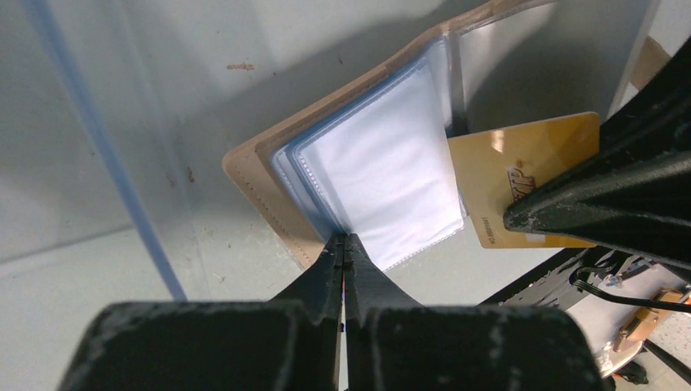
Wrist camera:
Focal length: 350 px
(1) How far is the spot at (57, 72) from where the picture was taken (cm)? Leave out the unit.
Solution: 8.0
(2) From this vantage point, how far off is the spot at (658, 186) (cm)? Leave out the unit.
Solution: 11.6
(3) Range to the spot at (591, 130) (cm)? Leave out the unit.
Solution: 12.5
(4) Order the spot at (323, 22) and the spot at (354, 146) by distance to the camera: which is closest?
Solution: spot at (323, 22)
